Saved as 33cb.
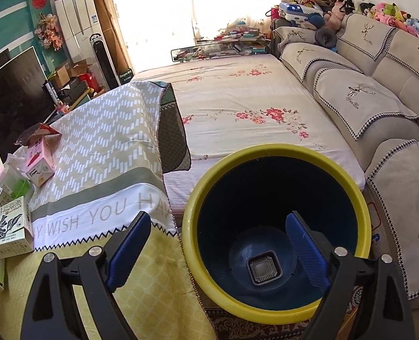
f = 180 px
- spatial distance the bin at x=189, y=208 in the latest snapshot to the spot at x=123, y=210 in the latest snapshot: 0.075 metres
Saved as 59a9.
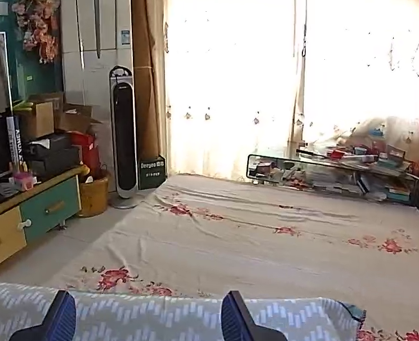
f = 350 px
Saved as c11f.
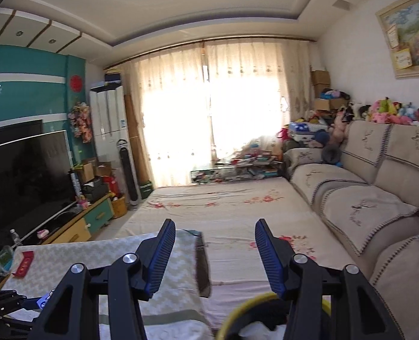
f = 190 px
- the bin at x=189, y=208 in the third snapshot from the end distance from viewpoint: 0.207 metres
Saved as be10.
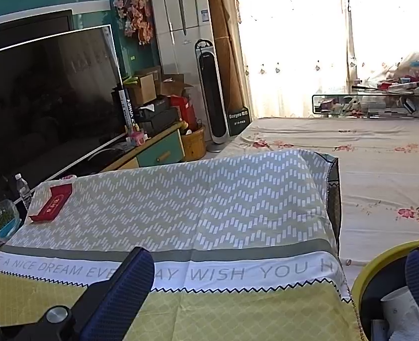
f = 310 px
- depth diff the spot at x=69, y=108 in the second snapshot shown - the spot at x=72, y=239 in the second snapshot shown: 0.294 metres
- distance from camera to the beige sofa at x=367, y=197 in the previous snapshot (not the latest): 0.844 metres
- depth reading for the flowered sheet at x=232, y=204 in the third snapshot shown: 1.792 metres
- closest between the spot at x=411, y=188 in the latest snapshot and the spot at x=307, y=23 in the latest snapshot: The spot at x=411, y=188 in the latest snapshot
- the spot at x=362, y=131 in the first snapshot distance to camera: 0.610 metres
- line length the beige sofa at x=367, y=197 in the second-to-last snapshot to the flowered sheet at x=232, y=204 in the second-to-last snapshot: 1.237 metres
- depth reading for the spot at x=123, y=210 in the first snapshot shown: 0.167 metres
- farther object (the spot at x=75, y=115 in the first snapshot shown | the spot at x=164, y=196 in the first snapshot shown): The spot at x=75, y=115 in the first snapshot shown
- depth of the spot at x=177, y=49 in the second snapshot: 2.611 metres
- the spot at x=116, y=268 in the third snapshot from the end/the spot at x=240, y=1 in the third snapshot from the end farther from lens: The spot at x=240, y=1 in the third snapshot from the end
